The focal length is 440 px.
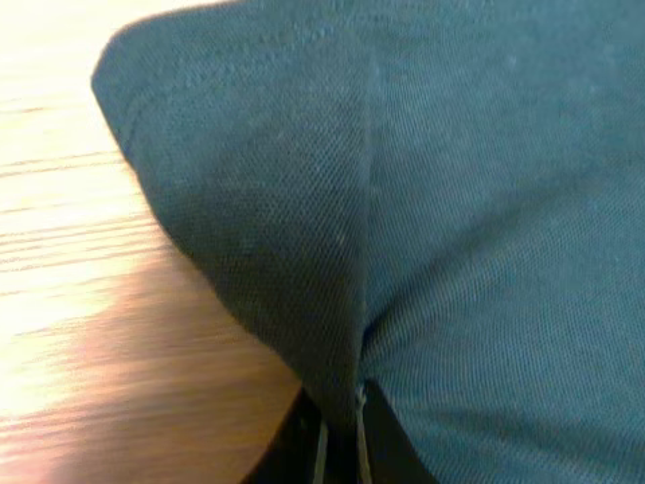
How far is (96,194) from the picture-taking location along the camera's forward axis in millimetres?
111

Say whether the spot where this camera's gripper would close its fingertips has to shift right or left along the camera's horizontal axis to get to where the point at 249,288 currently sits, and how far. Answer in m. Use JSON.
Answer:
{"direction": "left", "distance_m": 0.021}

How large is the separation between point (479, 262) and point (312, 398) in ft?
0.177

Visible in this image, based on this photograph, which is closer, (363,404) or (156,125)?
(363,404)

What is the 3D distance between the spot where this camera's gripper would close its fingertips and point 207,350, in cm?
3.3

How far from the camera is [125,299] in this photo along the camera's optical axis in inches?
4.17

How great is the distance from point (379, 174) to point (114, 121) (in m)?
0.069

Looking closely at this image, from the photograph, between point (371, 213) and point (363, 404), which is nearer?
point (363, 404)

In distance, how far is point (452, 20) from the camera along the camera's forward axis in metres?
0.118

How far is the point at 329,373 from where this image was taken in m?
0.094

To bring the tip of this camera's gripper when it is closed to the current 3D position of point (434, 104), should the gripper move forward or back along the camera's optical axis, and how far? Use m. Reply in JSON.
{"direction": "forward", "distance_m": 0.020}

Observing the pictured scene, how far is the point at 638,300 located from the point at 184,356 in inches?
4.47

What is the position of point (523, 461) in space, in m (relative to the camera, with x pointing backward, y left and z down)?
(-0.099, -0.047, 0.051)

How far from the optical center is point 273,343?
0.335ft

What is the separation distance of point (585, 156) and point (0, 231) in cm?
15.1

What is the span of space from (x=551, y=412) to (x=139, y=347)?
98mm

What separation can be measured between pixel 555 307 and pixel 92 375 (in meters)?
0.112

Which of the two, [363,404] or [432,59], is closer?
[363,404]

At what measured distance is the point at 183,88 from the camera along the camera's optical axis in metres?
0.114

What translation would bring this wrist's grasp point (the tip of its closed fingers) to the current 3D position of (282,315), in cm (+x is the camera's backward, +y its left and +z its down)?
(-0.6, 1.3, -1.7)

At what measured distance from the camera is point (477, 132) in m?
0.114

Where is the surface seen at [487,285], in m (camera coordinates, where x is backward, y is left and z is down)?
(-0.106, -0.041, 0.011)

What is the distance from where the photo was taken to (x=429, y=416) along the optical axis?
0.099m

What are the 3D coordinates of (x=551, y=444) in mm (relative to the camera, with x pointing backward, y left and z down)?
(-99, -54, 47)

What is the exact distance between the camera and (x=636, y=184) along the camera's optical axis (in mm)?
113
